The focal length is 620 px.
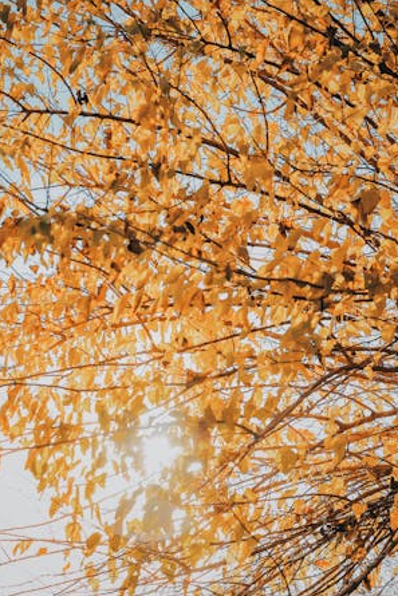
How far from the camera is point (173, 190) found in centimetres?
303

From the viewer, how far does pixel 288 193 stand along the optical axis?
156 inches

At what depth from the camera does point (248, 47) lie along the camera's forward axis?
4.24 meters

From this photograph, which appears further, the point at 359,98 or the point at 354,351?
the point at 354,351

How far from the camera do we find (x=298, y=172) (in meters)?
3.63

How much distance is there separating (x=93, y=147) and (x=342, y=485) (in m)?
2.56

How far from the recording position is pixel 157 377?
303 centimetres

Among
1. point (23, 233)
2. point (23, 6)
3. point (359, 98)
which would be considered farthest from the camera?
point (23, 6)

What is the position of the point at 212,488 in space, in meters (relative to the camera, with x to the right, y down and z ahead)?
(0.07, 1.04, 3.36)

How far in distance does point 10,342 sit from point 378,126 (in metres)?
2.56

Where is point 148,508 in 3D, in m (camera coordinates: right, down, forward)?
(-0.23, 0.93, 2.70)

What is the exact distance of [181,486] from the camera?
297cm

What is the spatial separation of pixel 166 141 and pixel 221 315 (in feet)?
3.88

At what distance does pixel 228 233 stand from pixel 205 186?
0.27 metres

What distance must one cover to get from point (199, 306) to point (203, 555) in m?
1.21

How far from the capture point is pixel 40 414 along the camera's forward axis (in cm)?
321

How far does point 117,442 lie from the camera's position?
272 centimetres

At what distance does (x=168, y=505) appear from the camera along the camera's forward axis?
2783 millimetres

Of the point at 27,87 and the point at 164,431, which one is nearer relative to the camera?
the point at 164,431

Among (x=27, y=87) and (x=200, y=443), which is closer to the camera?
(x=200, y=443)

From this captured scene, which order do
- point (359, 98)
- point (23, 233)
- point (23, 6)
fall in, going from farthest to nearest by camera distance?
point (23, 6), point (359, 98), point (23, 233)

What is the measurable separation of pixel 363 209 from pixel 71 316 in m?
2.01

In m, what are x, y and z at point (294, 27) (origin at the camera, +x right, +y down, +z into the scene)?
(0.51, -1.46, 3.54)
